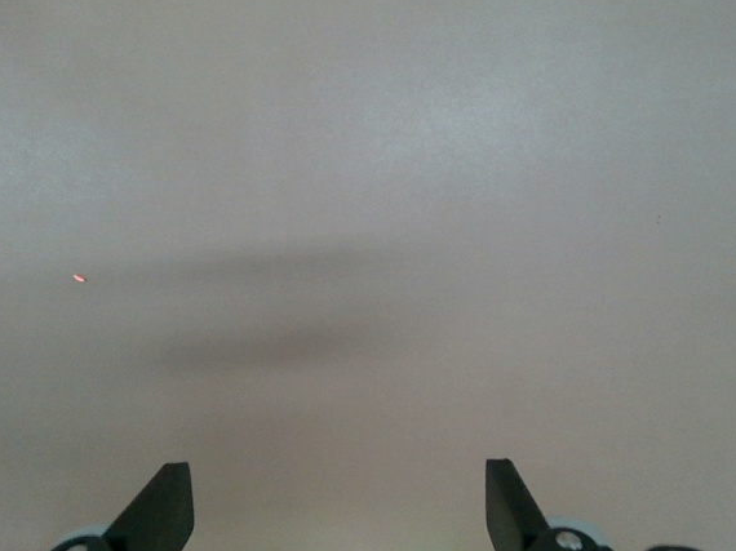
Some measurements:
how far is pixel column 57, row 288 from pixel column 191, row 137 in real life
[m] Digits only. 0.259
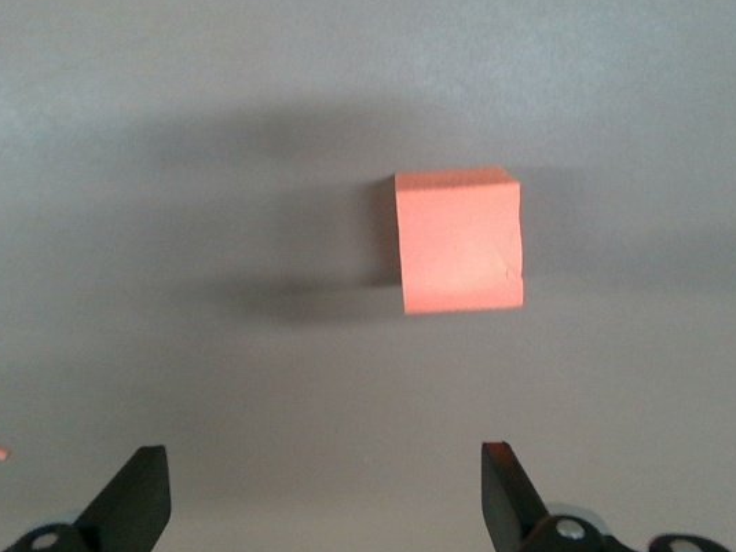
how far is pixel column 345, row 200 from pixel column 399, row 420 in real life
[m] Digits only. 0.155
